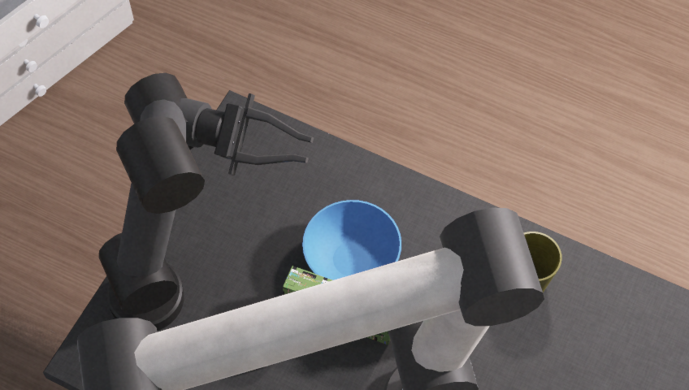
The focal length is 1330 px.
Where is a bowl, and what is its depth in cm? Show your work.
Position in the image: (350, 240)
Opposite edges: (303, 250), (395, 223)
Size in pixels = √((395 − 303)² + (250 − 223)²) = 96 px
Physical size ≈ 16.2 cm
Depth = focal length × physical size / size in pixels = 1330 × 16.2 / 96 = 224.4 cm
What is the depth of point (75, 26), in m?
3.135
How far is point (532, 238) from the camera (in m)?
2.200
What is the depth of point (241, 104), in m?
2.436
